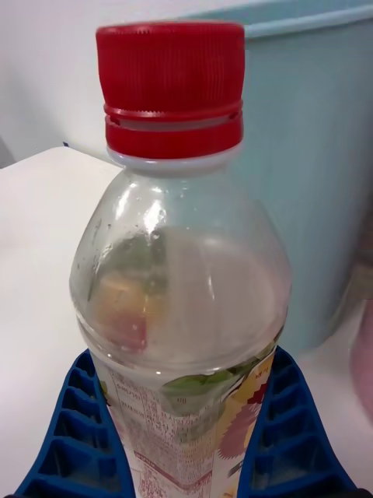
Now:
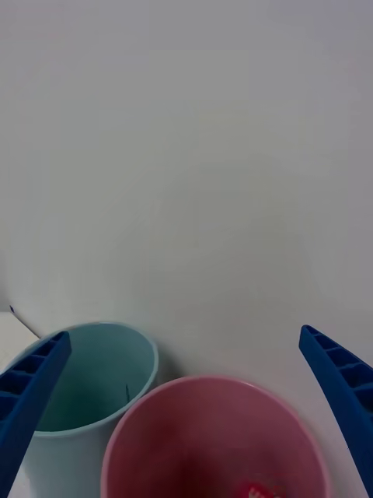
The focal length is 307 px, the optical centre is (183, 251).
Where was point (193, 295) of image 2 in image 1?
out of view
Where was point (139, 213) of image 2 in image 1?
out of view
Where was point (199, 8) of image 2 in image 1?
out of view
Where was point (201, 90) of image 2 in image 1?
out of view
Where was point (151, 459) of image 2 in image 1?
out of view
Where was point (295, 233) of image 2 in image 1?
out of view
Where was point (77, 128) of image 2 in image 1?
out of view
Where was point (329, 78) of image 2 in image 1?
out of view
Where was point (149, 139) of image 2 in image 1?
out of view
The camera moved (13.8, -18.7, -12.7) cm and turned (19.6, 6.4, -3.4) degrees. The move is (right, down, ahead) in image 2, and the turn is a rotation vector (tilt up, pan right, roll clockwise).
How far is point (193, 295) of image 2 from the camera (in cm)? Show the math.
Same point in image 1: out of view, so can't triangulate
Depth: about 31.8 cm
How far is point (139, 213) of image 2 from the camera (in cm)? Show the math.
Same point in image 1: out of view, so can't triangulate
Depth: about 33.9 cm
